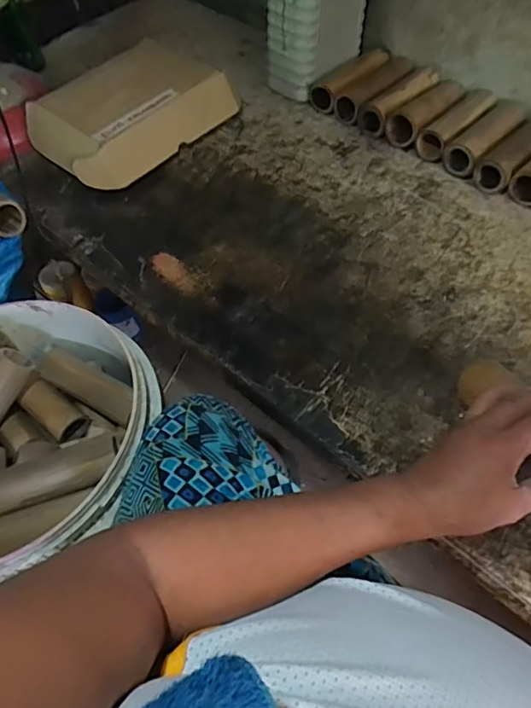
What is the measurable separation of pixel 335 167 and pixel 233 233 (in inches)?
8.81

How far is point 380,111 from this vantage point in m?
0.866

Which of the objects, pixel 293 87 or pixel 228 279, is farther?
pixel 293 87

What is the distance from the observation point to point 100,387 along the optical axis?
80.8 cm

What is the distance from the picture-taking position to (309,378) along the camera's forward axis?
0.633 metres

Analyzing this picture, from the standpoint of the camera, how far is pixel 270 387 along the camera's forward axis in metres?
0.629

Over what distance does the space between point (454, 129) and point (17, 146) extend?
2.382 ft

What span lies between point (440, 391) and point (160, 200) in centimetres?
52.2

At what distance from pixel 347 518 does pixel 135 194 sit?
641 mm

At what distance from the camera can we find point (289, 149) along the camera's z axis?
35.33 inches

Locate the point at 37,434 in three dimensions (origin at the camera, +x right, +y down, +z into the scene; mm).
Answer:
(-344, 121, 785)

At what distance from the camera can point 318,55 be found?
89.2 cm

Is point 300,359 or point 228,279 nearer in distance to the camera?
point 300,359

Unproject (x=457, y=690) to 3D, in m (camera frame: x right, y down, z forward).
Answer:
(0.107, 0.188, 0.292)

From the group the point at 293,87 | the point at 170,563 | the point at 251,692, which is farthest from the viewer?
the point at 293,87

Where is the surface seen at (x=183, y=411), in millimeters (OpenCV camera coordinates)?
(-96, 67, 605)

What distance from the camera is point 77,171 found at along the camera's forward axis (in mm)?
821

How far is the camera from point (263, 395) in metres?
0.627

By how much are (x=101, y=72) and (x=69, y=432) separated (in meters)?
0.588

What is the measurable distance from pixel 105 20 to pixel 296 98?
0.533 metres

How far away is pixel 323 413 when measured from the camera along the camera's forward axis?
1.980ft

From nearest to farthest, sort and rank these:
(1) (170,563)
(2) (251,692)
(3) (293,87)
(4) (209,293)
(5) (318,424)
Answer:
1. (2) (251,692)
2. (1) (170,563)
3. (5) (318,424)
4. (4) (209,293)
5. (3) (293,87)
